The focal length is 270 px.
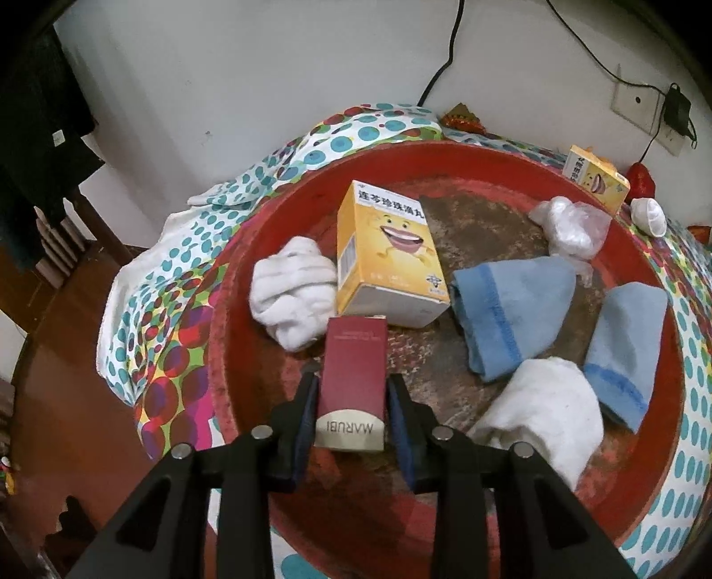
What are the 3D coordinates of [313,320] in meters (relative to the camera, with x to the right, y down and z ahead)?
(-0.019, 0.006, 0.132)

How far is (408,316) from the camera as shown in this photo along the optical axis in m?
0.14

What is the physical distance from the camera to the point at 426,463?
0.07 m

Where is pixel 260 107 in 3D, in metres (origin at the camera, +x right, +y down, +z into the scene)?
(-0.166, -0.362, 0.376)

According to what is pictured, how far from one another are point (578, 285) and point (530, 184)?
0.11 m

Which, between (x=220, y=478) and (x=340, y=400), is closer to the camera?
(x=220, y=478)

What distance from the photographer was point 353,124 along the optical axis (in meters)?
0.27

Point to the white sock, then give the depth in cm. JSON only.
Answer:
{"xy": [292, 297], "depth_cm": 13.6}

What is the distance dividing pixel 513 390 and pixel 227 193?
1.833 ft

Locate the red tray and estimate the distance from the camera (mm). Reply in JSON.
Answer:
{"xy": [249, 401], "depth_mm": 117}

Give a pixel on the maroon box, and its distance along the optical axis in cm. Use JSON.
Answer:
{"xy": [353, 379], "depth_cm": 10.4}

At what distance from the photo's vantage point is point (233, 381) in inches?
4.38

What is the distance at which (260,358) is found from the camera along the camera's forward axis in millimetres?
143

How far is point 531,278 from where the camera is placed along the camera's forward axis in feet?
0.37

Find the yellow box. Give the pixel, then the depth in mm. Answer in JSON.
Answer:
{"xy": [386, 254], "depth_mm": 130}

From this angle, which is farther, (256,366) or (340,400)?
(256,366)

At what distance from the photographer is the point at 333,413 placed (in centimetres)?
9.6

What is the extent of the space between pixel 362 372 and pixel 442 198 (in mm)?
179

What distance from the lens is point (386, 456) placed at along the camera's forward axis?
4.62 inches

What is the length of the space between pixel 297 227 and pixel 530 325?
161mm

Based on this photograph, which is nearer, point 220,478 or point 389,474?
point 220,478
